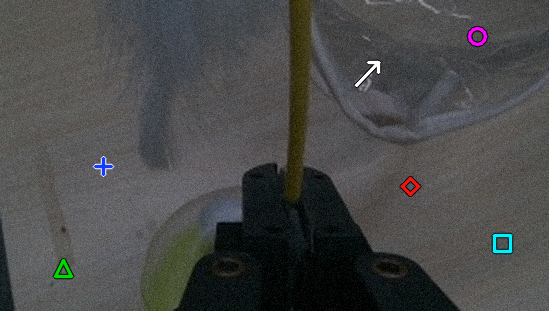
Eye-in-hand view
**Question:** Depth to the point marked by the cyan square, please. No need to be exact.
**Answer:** 26 cm

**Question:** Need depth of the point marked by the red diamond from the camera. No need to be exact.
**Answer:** 28 cm

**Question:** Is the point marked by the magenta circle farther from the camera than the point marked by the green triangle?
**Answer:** yep

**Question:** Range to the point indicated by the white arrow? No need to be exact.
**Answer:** 31 cm

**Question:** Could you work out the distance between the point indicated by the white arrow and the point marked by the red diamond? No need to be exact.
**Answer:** 9 cm

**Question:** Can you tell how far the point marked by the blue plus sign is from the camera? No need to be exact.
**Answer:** 27 cm

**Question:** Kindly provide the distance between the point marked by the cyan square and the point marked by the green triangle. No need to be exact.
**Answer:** 26 cm

